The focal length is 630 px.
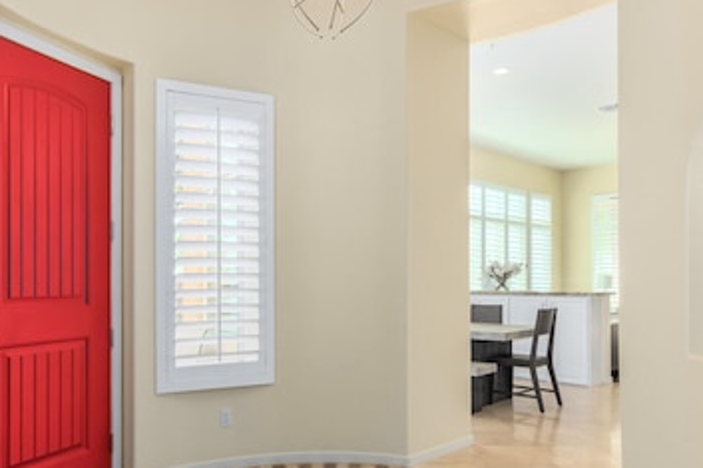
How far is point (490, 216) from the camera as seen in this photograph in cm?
1009

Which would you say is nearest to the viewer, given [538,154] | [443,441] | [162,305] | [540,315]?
[162,305]

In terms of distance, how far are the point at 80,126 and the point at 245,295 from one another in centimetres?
134

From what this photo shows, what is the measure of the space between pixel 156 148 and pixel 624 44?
2464mm

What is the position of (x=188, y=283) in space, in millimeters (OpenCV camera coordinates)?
(-960, 295, 3639)

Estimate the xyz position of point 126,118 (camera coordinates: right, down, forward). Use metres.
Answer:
(-1.28, -0.65, 3.55)

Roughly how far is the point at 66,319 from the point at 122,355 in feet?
1.46

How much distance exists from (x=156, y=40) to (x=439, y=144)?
190 cm

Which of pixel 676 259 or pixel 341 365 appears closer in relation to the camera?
pixel 676 259

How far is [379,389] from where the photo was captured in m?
4.03

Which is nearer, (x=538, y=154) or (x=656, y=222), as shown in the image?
(x=656, y=222)

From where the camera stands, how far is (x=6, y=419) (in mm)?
2829

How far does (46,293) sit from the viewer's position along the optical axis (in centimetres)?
305

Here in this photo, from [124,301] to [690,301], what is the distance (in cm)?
280

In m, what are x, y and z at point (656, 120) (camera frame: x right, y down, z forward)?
(1.32, -0.49, 2.92)

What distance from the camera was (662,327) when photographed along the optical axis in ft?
9.41

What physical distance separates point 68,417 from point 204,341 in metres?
0.85

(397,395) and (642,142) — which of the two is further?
(397,395)

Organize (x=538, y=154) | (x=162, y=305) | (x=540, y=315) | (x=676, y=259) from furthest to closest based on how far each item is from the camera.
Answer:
(x=538, y=154) > (x=540, y=315) > (x=162, y=305) > (x=676, y=259)

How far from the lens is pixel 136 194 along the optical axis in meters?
3.50

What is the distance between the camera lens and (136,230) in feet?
11.4

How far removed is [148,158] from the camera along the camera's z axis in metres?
3.55

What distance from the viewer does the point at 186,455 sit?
364cm
